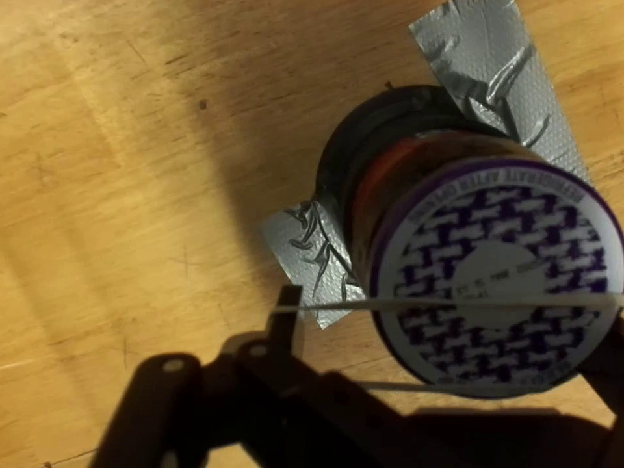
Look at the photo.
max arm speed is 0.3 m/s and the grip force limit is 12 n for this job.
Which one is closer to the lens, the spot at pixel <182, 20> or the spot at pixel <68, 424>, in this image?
the spot at pixel <182, 20>

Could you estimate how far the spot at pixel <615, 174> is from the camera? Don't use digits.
twenty-four centimetres

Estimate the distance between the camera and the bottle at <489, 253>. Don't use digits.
twelve centimetres

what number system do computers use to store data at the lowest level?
binary

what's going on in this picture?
a dark gripper is around a jar with a purple and white woven-pattern lid, over a wooden surface with strips of silver tape on it.

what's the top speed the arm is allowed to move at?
the arm can go up to 0.3 m/s.

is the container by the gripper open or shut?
it's shut, with its lid on.

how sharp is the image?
a bit soft and blurry

